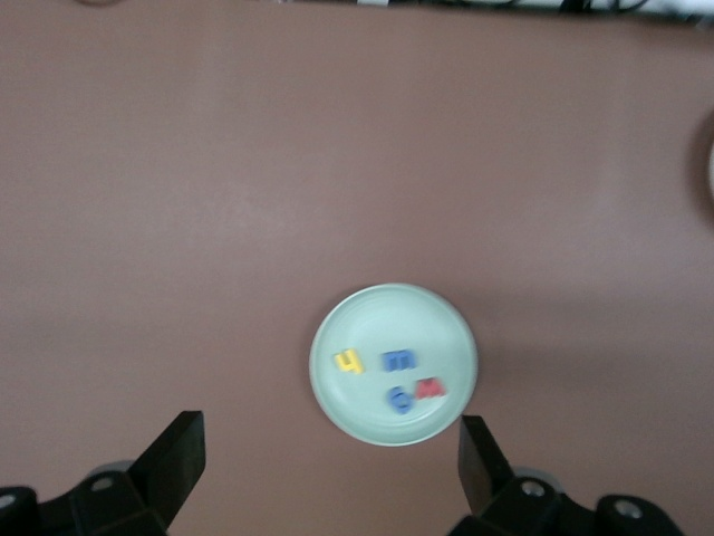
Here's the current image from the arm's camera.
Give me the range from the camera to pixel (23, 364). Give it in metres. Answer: 0.56
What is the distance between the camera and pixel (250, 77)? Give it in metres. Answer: 0.55
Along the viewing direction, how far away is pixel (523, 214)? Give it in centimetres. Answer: 55
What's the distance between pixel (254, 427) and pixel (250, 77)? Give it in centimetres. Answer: 45
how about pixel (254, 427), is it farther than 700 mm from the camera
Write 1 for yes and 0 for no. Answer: 0
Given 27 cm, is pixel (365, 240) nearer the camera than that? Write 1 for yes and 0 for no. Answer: 0
